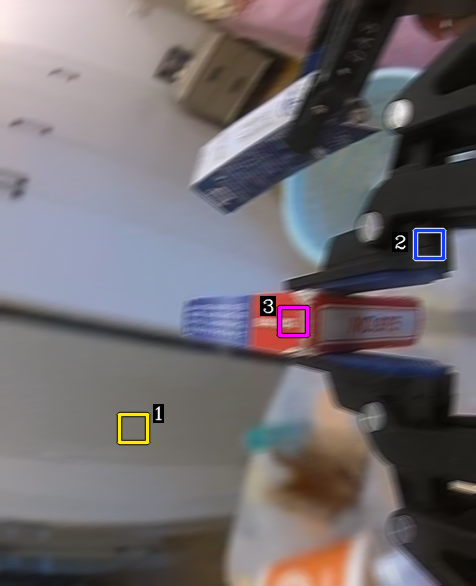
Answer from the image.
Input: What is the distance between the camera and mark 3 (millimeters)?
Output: The camera is 102 mm from mark 3.
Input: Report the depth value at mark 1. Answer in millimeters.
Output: Depth: 835 mm.
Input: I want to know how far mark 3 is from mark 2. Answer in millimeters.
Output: Looks like 45 mm.
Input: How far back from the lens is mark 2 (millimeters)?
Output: 67 mm, roughly.
